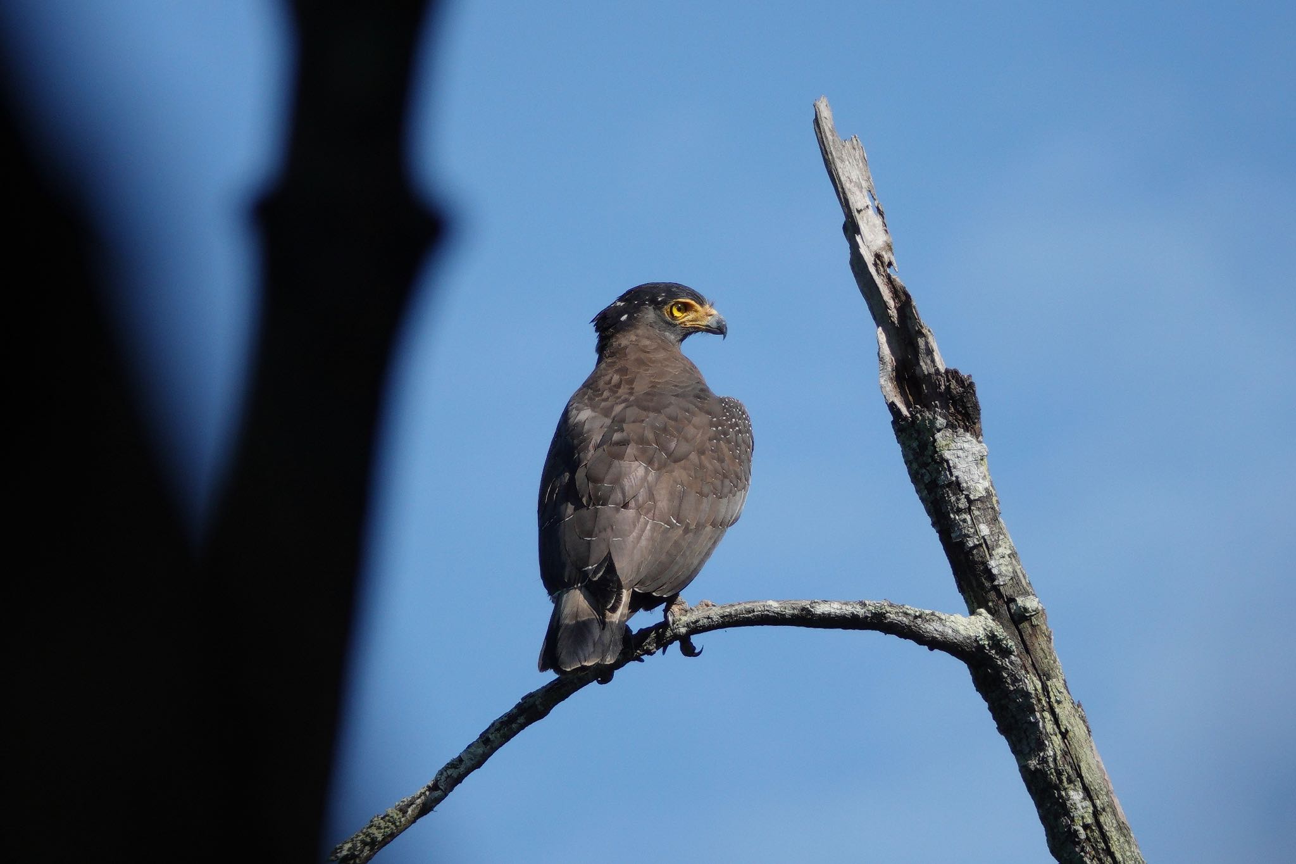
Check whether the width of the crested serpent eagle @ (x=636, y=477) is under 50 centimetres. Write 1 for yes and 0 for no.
1
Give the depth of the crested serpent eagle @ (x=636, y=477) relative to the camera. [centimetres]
Its depth is about 238.9 centimetres.
